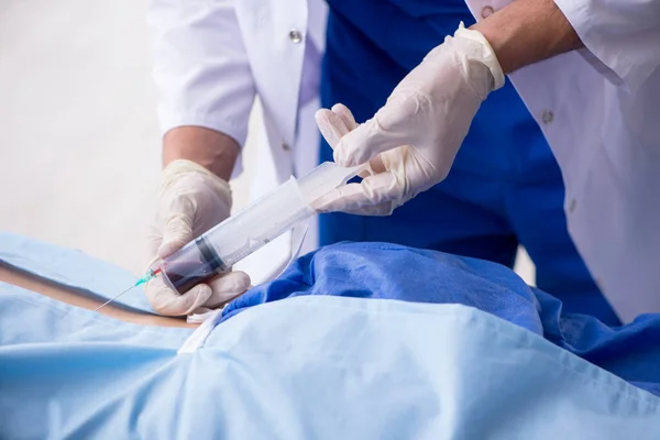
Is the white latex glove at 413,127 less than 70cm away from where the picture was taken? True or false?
False.
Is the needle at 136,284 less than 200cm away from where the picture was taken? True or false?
True.
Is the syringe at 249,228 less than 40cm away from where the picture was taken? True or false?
False.
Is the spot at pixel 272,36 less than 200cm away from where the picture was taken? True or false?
True.
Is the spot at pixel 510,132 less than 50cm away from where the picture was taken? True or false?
False.
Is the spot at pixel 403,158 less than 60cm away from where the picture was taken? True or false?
False.
